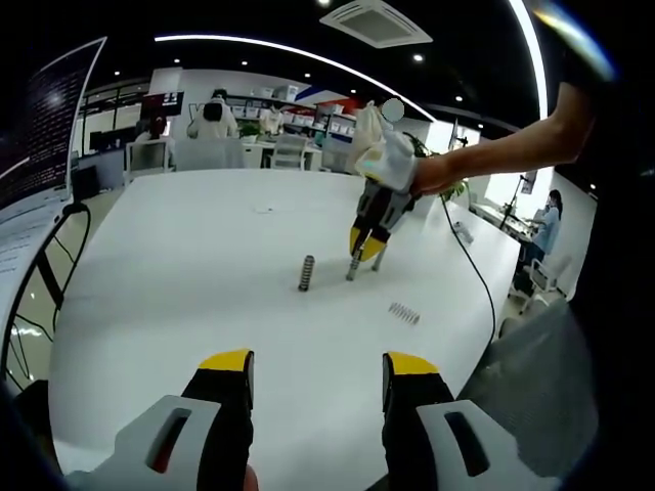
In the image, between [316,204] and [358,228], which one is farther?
[316,204]

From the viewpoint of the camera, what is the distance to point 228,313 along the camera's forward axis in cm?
25.5

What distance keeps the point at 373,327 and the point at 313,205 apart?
1.609 ft

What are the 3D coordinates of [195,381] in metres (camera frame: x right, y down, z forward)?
(-0.050, 0.051, 0.065)

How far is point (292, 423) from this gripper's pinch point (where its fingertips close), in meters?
0.11

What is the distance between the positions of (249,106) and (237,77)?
36.45 inches

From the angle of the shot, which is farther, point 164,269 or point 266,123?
point 266,123

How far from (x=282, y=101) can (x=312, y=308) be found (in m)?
5.79

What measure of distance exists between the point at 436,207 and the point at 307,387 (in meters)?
1.37

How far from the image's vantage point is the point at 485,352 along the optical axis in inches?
10.65

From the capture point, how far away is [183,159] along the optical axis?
0.90m

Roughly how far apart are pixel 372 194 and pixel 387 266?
17.5 cm

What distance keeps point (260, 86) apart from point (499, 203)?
6433 mm

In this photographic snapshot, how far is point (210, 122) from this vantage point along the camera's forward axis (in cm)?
180.4

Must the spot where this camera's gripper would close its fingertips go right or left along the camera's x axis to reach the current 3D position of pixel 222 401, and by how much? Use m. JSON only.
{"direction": "left", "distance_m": 0.038}

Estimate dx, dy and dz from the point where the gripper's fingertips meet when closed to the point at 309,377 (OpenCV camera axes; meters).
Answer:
(-0.017, 0.073, 0.089)

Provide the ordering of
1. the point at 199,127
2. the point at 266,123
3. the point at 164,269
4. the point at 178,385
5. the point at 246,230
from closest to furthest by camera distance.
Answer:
the point at 178,385 → the point at 164,269 → the point at 246,230 → the point at 199,127 → the point at 266,123

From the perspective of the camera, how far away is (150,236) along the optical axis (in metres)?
0.35

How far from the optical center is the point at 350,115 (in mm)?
5117

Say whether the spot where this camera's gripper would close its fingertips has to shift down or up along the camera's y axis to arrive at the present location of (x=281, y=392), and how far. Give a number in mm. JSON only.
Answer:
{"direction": "down", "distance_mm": 80}

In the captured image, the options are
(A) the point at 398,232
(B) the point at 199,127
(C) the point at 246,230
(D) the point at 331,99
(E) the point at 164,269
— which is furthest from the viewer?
(D) the point at 331,99

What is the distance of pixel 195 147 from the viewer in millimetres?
942

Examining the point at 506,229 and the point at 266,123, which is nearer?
the point at 506,229

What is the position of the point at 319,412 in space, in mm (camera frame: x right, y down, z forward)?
(-2, 155, 171)

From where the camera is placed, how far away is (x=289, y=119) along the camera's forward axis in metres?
4.69

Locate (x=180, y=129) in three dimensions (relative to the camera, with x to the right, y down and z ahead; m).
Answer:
(-3.473, -3.077, 3.807)

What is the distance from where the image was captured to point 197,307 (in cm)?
24.8
